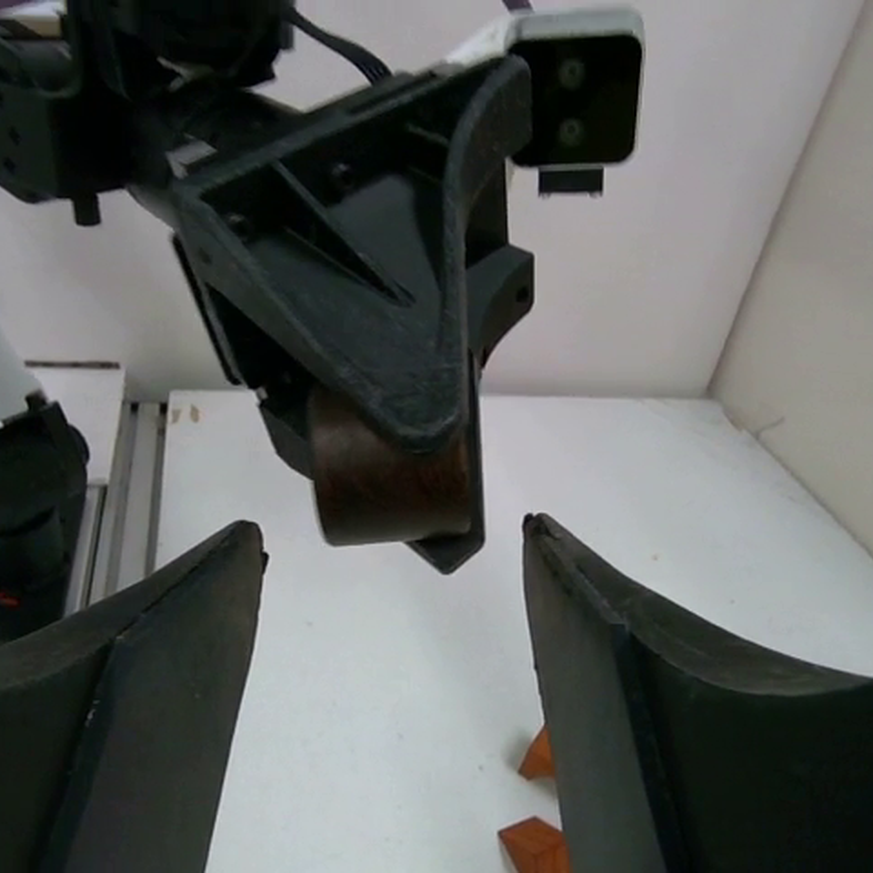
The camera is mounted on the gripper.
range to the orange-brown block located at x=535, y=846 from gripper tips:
35.1 cm
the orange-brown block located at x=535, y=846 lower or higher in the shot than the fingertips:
lower
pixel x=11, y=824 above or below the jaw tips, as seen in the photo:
below
